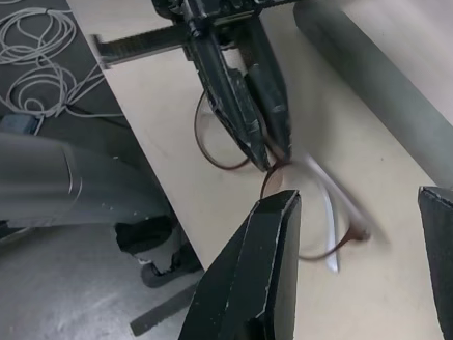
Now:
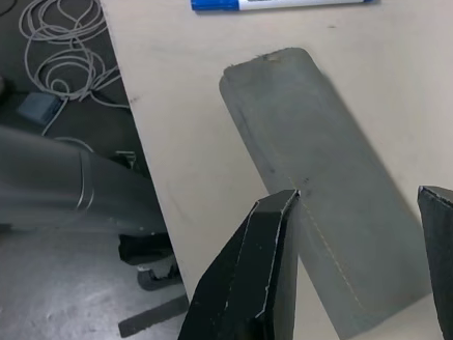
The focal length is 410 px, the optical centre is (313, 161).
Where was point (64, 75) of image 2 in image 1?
[36, 93]
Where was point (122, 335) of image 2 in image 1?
[135, 333]
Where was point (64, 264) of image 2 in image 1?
[67, 276]
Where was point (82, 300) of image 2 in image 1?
[90, 307]
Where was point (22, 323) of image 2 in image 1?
[35, 339]
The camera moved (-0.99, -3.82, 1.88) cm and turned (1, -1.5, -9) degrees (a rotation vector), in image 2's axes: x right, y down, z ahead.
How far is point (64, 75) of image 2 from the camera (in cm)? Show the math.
Same point in image 1: (36, 93)
Lens distortion: small
With the camera's turn undone = (36, 93) rotated by (-1, 1.5, 9) degrees = (65, 61)
Parallax in y = 61 − 75 = -14 px
Pixels from centre = 61 − 161 = -100 px
Depth = (focal length × move down − pixels from centre × move ahead) ÷ parallax = (410 × (-3.82) − (-100) × 1.88) ÷ (-14) = (-1566.2 − (-188)) ÷ (-14) = -1378.2 ÷ (-14) = 98.4 cm
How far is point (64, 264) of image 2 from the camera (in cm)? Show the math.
Same point in image 1: (67, 276)
Lens distortion: small
With the camera's turn undone = (67, 276) rotated by (-1, 1.5, 9) degrees = (65, 243)
Parallax in y = 243 − 264 = -21 px
Pixels from centre = 243 − 161 = 82 px
Depth = (focal length × move down − pixels from centre × move ahead) ÷ parallax = (410 × (-3.82) − 82 × 1.88) ÷ (-21) = (-1566.2 − 154.16) ÷ (-21) = -1720.36 ÷ (-21) = 81.9 cm
